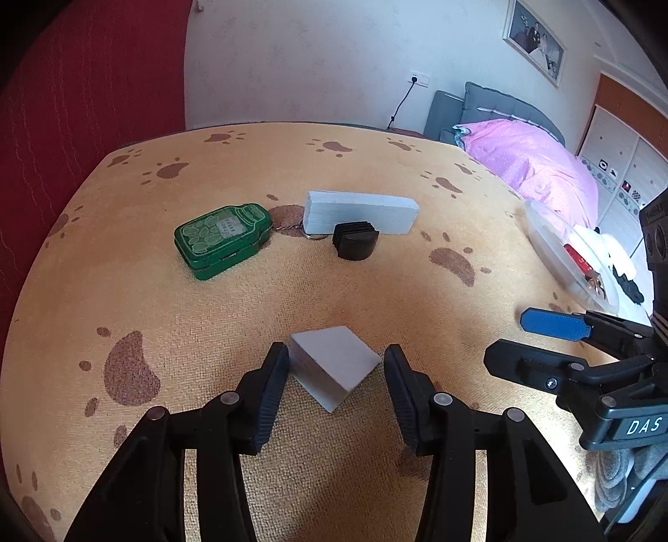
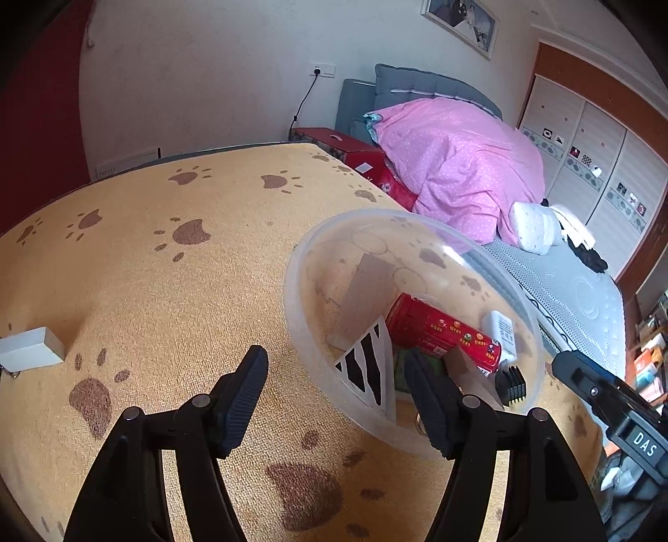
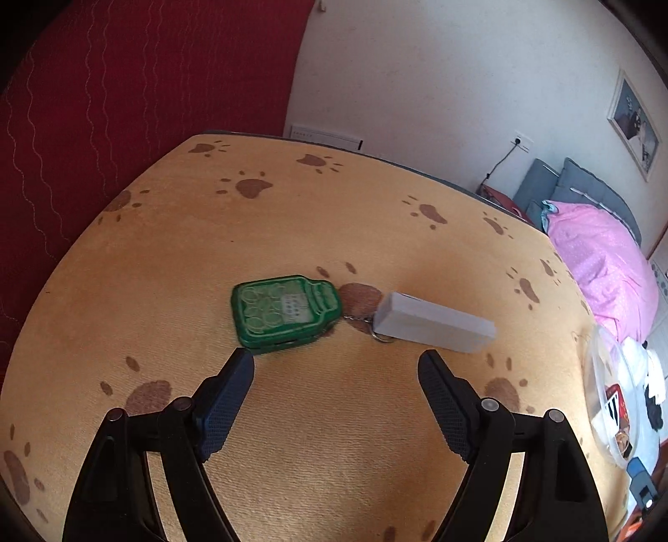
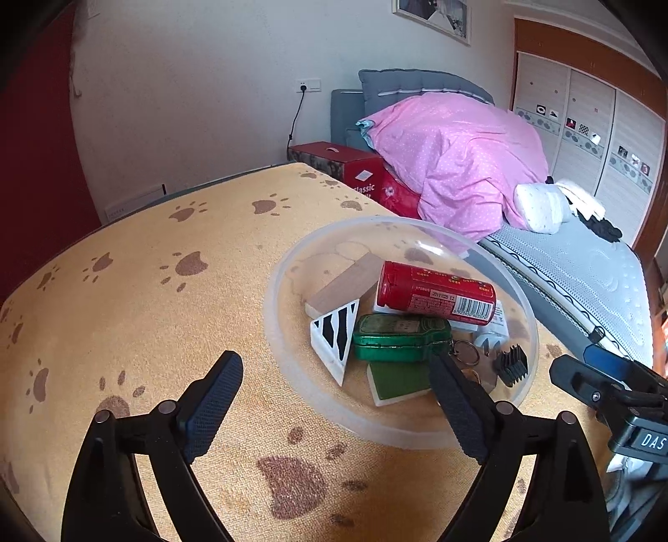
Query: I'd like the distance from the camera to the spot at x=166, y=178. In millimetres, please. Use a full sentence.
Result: The distance from the camera to the spot at x=166, y=178 is 1130 millimeters.
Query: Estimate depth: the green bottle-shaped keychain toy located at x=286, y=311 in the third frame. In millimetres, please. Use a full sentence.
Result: Measured from the camera, the green bottle-shaped keychain toy located at x=286, y=311 in the third frame is 144 millimeters away.
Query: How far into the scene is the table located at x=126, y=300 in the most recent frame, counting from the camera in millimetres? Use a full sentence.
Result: From the lens, the table located at x=126, y=300 in the most recent frame is about 207 millimeters away.
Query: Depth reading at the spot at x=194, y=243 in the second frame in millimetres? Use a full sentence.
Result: In camera coordinates, the spot at x=194, y=243 in the second frame has a depth of 211 millimeters.
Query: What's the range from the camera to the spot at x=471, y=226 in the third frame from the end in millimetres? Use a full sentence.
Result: The distance from the camera to the spot at x=471, y=226 in the third frame from the end is 944 millimeters.
